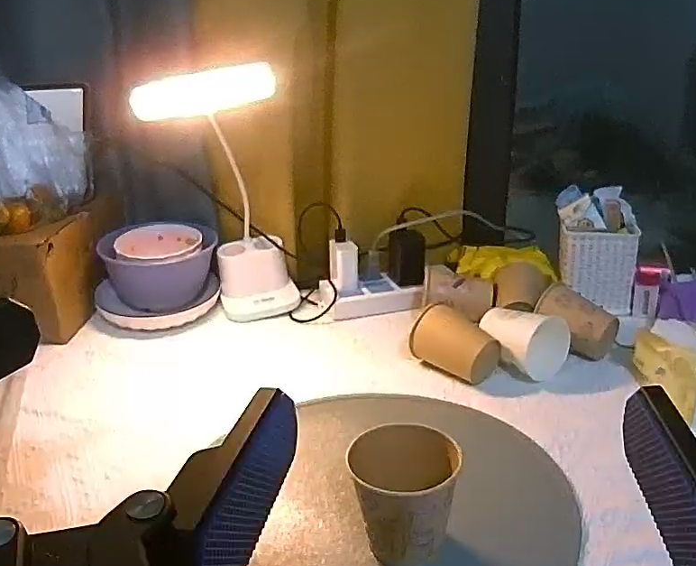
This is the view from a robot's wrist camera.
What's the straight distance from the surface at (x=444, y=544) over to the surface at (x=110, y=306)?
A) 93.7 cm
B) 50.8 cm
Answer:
B
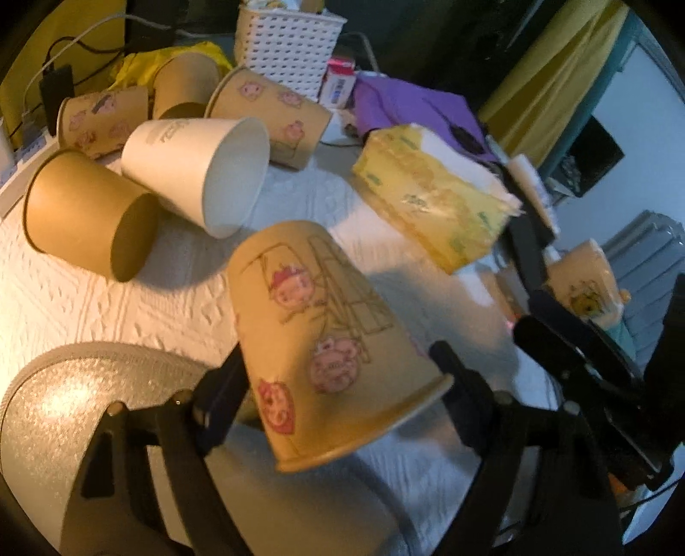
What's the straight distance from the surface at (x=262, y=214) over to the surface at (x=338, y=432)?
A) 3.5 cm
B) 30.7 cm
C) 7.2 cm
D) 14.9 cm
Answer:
D
